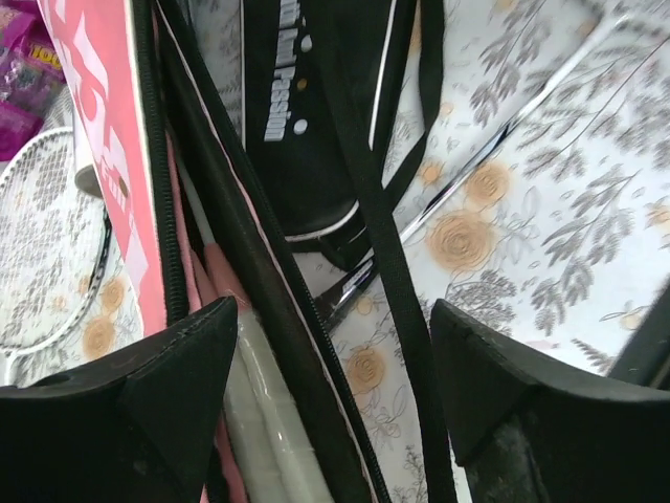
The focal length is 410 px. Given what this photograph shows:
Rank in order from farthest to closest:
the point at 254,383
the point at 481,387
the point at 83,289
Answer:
the point at 83,289 > the point at 254,383 > the point at 481,387

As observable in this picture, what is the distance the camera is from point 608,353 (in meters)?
0.23

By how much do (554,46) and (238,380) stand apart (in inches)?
11.33

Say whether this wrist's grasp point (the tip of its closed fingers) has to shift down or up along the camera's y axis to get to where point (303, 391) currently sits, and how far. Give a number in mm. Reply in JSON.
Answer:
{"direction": "down", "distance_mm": 31}

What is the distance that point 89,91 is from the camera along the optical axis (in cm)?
23.4

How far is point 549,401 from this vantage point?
0.07 meters

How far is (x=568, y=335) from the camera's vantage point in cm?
23.5

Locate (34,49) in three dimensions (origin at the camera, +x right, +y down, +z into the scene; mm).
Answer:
(-323, -219, 432)

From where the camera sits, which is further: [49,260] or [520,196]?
[49,260]

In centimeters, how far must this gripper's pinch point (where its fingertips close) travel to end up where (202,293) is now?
4.9

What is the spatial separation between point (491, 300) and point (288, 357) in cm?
15.4

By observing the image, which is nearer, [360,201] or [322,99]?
[360,201]

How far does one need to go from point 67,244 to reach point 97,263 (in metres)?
0.06

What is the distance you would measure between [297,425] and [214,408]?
0.124 feet

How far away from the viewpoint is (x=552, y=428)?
0.06 meters

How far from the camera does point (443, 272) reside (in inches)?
10.56

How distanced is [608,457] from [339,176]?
25.3cm

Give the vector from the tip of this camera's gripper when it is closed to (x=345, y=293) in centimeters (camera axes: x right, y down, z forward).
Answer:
(0.9, 0.8, 13.9)

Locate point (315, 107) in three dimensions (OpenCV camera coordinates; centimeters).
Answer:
(-1.6, -11.4, 31.5)

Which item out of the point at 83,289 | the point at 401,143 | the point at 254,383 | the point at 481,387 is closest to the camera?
the point at 481,387

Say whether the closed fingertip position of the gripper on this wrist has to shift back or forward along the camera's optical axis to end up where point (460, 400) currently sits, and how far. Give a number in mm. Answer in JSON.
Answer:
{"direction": "back", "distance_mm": 38}

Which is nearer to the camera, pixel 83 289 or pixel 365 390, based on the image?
pixel 365 390

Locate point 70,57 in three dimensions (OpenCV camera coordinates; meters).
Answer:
(-0.166, -0.124, 0.252)

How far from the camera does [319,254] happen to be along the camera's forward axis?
302mm

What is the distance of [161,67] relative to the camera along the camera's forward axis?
0.16 m

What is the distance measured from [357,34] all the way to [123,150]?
0.21 metres

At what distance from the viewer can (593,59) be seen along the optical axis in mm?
261
